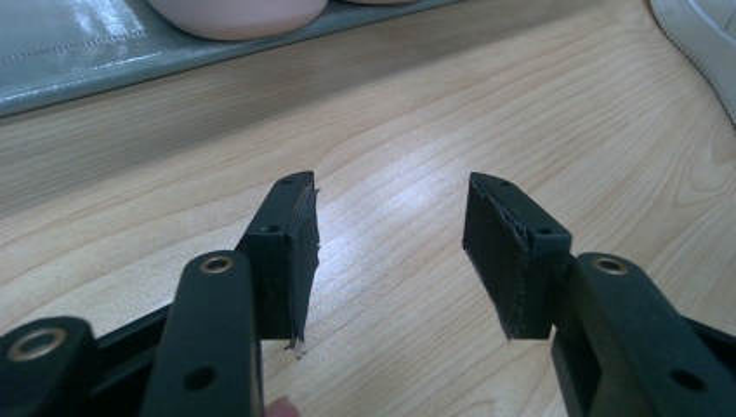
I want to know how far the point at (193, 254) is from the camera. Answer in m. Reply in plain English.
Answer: The z-distance from the camera to the point at (193, 254) is 0.140 meters.
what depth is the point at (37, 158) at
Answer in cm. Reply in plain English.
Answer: Relative to the camera, the point at (37, 158) sits at a depth of 14.4 centimeters.
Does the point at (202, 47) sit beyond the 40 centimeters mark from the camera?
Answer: no
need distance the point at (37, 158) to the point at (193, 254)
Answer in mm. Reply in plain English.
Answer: Straight-line distance, the point at (37, 158) to the point at (193, 254): 72 millimeters.
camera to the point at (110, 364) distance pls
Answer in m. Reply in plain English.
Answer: The estimated depth of the point at (110, 364) from the camera is 0.063 meters.
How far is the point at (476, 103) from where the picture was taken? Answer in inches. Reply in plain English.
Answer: The estimated depth of the point at (476, 103) from the camera is 8.9 inches.
